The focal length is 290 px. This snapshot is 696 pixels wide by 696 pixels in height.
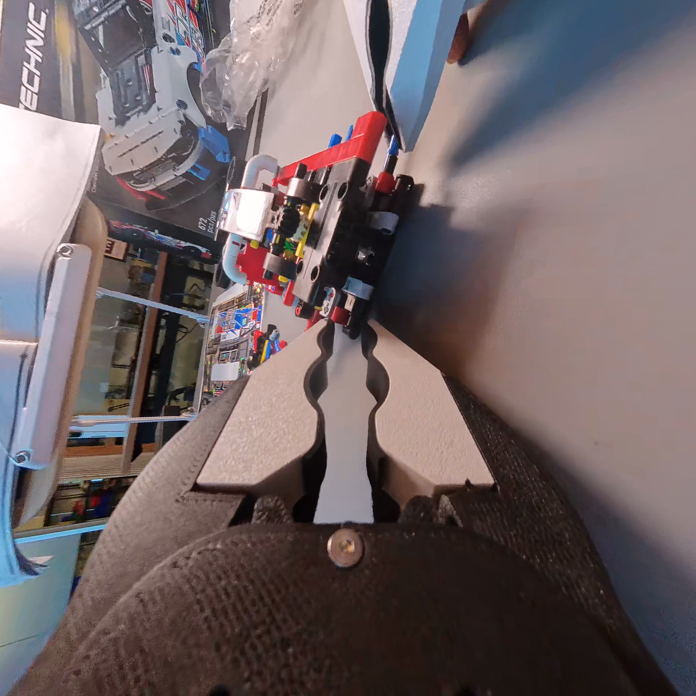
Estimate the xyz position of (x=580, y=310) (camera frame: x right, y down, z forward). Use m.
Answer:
(0.069, -0.011, 0.087)

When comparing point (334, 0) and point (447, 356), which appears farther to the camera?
point (334, 0)

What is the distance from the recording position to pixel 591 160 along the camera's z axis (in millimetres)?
90

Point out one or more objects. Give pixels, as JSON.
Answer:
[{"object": "crumpled clear plastic bag", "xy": [241, 64]}]

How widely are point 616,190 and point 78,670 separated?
0.492ft

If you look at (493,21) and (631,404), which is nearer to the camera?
(631,404)

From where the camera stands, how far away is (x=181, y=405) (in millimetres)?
3281

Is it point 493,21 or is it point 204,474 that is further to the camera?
point 493,21

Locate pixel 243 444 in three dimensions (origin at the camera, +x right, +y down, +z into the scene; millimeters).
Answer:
(-26, 24, 73)

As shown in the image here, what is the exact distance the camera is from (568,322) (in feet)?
0.292

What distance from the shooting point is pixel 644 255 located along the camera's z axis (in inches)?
3.05

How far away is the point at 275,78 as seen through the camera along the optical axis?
0.368m

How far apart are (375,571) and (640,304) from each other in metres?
0.091

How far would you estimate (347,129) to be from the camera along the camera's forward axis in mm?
215

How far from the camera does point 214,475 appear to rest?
6.5 cm

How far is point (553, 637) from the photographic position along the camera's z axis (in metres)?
0.041

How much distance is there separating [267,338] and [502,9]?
239 millimetres
